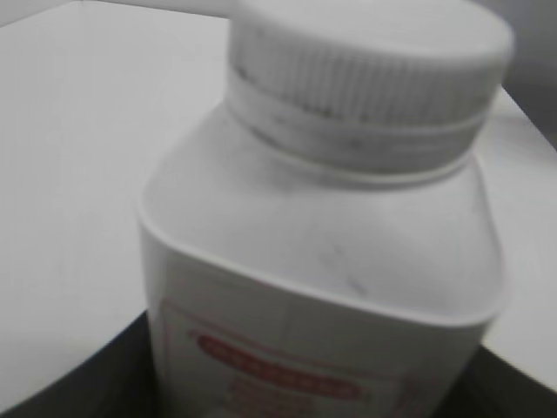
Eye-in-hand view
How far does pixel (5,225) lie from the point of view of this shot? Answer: 22.7 centimetres
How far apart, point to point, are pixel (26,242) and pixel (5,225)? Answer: 1.9 centimetres
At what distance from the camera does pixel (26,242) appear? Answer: 21.9 centimetres
